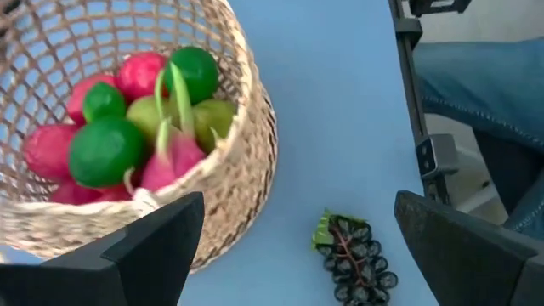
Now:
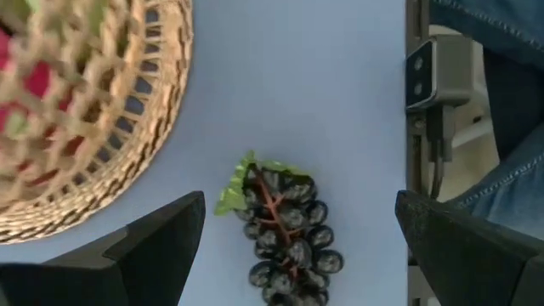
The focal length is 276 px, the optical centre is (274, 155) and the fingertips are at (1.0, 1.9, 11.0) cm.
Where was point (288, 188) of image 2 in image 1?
[354, 231]
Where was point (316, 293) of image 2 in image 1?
[382, 303]
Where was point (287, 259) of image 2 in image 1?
[359, 280]
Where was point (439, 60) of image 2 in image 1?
[436, 149]
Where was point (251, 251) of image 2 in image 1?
[330, 280]
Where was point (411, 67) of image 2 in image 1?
[420, 152]
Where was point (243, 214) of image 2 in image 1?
[324, 251]
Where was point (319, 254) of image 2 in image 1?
[380, 275]
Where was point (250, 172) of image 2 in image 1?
[329, 221]
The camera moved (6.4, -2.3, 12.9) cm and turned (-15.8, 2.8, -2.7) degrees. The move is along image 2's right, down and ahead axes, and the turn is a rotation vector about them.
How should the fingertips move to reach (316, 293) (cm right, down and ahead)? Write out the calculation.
In image 1: (382, 303)
Lens distortion: small
With the camera's turn undone = (382, 303) rotated by (15.8, -2.8, 2.7) degrees = (352, 218)
Parallax in y = 218 − 293 = -75 px
Pixels from centre = 218 − 155 = 63 px
Depth = (focal length × move down − pixels from centre × move ahead) ÷ parallax = (276 × (-2.3) − 63 × 12.9) ÷ (-75) = (-634.8 − 812.7) ÷ (-75) = -1447.5 ÷ (-75) = 19.3 cm
Right of the camera = (x − centre x) × depth ÷ focal length = (316 − 274) × 19.3 ÷ 276 = 2.9 cm
Down from the camera = (y − centre y) × depth ÷ focal length = (293 − 155) × 19.3 ÷ 276 = 9.7 cm
Offset = (right, down, depth) − fingertips = (2.9, 9.7, 19.3) − (1.0, 1.9, 11.0) = (1.9, 7.8, 8.3) cm
Between the fingers? no
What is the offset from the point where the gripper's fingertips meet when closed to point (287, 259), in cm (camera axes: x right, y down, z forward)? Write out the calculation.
In image 1: (359, 280)
Lens distortion: small
With the camera's turn undone = (359, 280) rotated by (15.8, -2.8, 2.7) degrees = (335, 199)
Parallax in y = 199 − 259 = -60 px
Pixels from centre = 199 − 155 = 44 px
Depth = (focal length × move down − pixels from centre × move ahead) ÷ parallax = (276 × (-2.3) − 44 × 12.9) ÷ (-60) = (-634.8 − 567.6) ÷ (-60) = -1202.4 ÷ (-60) = 20.0 cm
Right of the camera = (x − centre x) × depth ÷ focal length = (287 − 274) × 20.0 ÷ 276 = 0.9 cm
Down from the camera = (y − centre y) × depth ÷ focal length = (259 − 155) × 20.0 ÷ 276 = 7.5 cm
Offset = (right, down, depth) − fingertips = (0.9, 7.5, 20.0) − (1.0, 1.9, 11.0) = (-0.1, 5.6, 9.0) cm
Between the fingers? no
